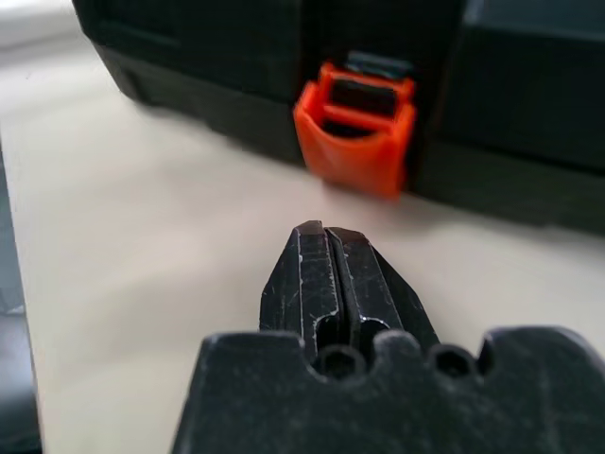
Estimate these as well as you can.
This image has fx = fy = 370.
Checking: how far is the small orange latch @ (356, 124) from pixel (181, 207)?
=> ~7.0 cm
What's the z-distance of the small orange latch @ (356, 124) from the camera?
=> ~9.8 cm
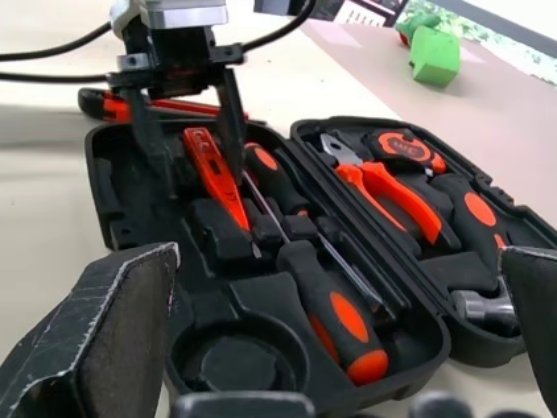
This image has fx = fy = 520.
Checking: how far is pixel (436, 164) from pixel (89, 322)?
=> ~39.8 cm
What's the z-distance of pixel (251, 255) from the camera?
=> ~29.3 cm
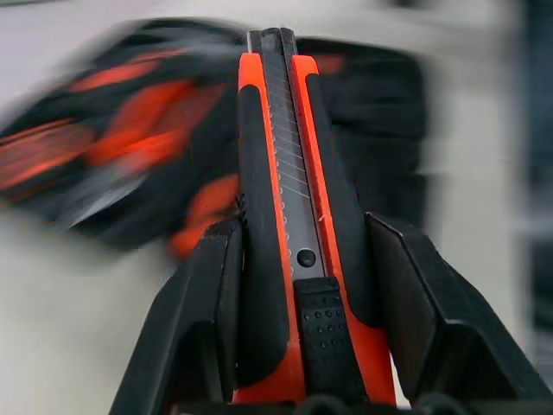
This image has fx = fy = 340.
Checking: how far is pixel (308, 265) from pixel (390, 57)?
=> ~25.6 cm
What's the z-distance of the knife @ (289, 215) from the camera?
=> ~9.8 cm
